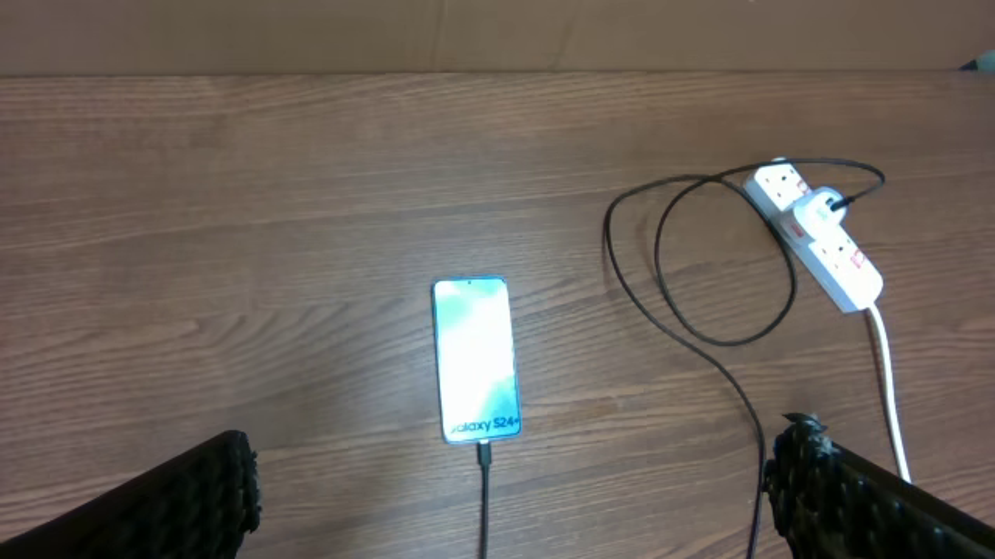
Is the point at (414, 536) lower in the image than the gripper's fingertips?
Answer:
yes
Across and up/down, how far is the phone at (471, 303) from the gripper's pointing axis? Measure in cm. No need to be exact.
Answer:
left: 3 centimeters and down: 17 centimeters
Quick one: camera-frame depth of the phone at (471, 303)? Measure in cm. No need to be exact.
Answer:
about 51 centimeters
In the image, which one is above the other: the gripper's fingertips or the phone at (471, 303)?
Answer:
the phone at (471, 303)
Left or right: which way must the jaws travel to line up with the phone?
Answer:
left
